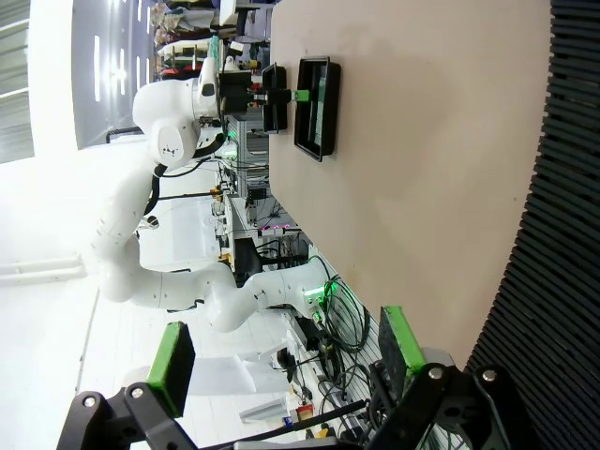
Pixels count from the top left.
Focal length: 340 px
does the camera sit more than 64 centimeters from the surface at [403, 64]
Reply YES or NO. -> NO.
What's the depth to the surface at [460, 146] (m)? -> Approximately 0.319 meters.
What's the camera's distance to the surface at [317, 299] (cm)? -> Approximately 104.2 centimeters.
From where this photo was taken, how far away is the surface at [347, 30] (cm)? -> Approximately 49.3 centimeters.
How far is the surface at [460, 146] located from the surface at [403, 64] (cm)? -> Approximately 14.4 centimeters.
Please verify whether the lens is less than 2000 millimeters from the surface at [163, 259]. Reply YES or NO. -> NO.
